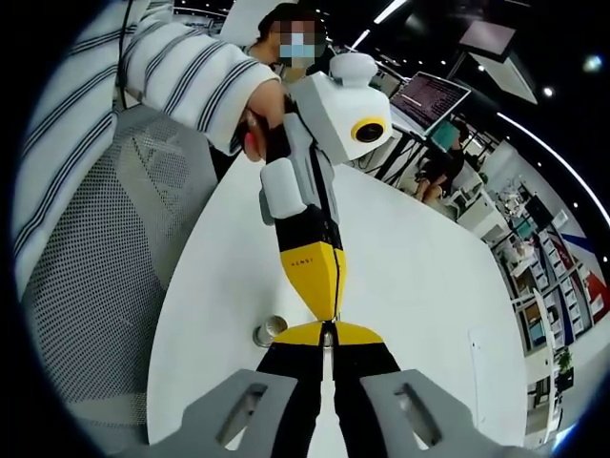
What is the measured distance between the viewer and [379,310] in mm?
282

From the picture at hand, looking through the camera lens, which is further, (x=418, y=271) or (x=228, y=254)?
(x=418, y=271)

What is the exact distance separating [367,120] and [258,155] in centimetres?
8.7

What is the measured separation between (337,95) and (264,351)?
0.239m

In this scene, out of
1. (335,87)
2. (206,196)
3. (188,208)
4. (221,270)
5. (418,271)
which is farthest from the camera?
(418,271)

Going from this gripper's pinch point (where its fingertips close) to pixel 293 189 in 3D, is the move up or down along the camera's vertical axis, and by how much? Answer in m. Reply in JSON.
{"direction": "up", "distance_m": 0.085}

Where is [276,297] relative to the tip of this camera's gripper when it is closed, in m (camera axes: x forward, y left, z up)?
(0.107, 0.054, -0.015)

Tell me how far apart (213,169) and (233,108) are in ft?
0.657

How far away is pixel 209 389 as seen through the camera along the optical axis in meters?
0.132

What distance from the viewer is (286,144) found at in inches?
4.30

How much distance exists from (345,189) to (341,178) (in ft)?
0.133

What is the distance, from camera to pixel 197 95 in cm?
11.3

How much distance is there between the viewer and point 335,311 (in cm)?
10.7

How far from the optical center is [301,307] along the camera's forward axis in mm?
237

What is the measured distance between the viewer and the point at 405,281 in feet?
1.132

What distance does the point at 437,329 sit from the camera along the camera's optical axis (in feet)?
0.999

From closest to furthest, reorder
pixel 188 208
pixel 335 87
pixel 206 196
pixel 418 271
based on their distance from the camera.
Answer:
pixel 335 87 → pixel 188 208 → pixel 206 196 → pixel 418 271

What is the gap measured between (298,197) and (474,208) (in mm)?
3689

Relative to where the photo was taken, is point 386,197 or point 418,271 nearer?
point 418,271

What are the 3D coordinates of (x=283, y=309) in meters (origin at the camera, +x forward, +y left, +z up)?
(0.226, 0.041, -0.090)

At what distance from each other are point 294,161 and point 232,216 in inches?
8.12

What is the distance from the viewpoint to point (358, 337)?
92 mm

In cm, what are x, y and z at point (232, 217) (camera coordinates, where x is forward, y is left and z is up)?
(27.7, 12.5, 2.4)

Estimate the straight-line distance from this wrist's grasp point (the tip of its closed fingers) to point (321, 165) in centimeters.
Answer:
12.0

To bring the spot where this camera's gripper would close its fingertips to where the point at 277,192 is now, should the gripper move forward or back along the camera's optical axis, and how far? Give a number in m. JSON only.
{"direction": "back", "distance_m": 0.021}

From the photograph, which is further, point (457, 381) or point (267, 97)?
point (457, 381)

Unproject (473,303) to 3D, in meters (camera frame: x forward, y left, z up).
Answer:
(0.411, -0.426, -0.193)
